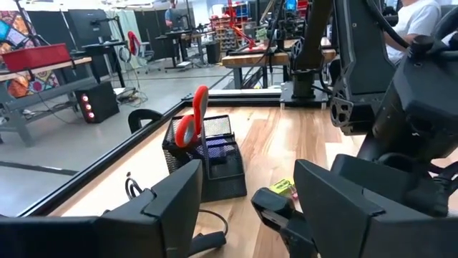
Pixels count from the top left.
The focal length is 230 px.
Forward gap along the approach axis between gripper tips and the organizer at pixel <215, 150>? Tell me briefly. Answer: Approximately 296 millimetres.
Forward gap along the approach axis between gripper tips and the red-handled scissors? Tell me briefly. Answer: Approximately 162 millimetres.
Do we move right or left to line up with the red-handled scissors? Tell me briefly. Answer: Left, that's it.
Does the organizer at pixel <215, 150> lie on the left-hand or right-hand side of the gripper? Answer in a sentence. Answer: For the organizer at pixel <215, 150>, it's left.
